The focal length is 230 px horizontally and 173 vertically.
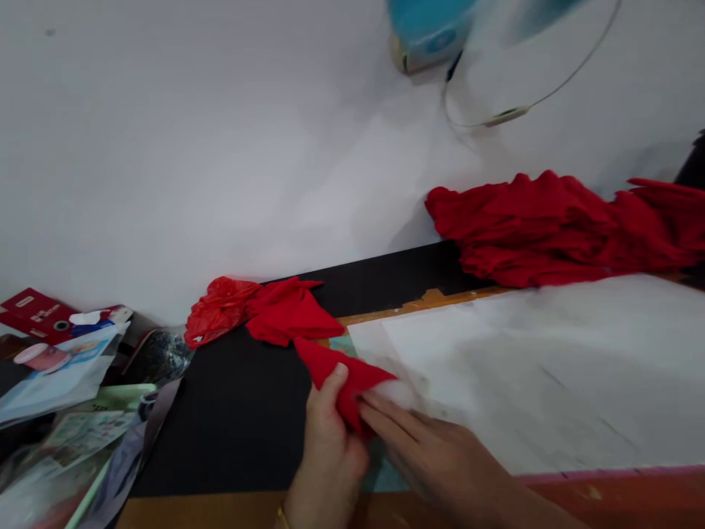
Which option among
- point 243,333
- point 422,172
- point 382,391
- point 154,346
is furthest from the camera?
point 154,346

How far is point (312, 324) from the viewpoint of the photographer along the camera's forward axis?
1.465ft

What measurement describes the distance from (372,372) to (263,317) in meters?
0.29

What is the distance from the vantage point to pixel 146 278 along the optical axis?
1575 mm

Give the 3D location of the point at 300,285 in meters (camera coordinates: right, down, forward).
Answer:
(-0.131, 0.070, 0.558)

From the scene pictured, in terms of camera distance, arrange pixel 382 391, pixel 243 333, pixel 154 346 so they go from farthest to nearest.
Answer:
pixel 154 346 > pixel 243 333 > pixel 382 391

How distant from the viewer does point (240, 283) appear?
602mm

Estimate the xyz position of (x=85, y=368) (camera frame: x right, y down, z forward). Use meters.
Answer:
(-0.689, 0.365, 0.458)

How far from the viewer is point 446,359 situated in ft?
1.33

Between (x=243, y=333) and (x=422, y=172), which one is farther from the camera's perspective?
(x=422, y=172)

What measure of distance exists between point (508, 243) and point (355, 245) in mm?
323

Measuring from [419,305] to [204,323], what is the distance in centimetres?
52.4

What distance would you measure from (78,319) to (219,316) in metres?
0.53

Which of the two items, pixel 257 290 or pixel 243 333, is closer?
pixel 243 333

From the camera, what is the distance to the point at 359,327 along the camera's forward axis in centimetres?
48.2

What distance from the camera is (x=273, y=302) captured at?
505 mm

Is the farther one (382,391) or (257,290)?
(257,290)

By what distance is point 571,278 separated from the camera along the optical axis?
1.662ft

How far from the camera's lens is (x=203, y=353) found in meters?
0.47

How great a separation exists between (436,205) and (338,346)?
1.529 feet

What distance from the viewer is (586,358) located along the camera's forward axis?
1.252 ft

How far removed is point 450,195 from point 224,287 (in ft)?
2.11

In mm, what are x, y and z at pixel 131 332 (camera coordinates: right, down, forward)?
(-844, 352, 718)
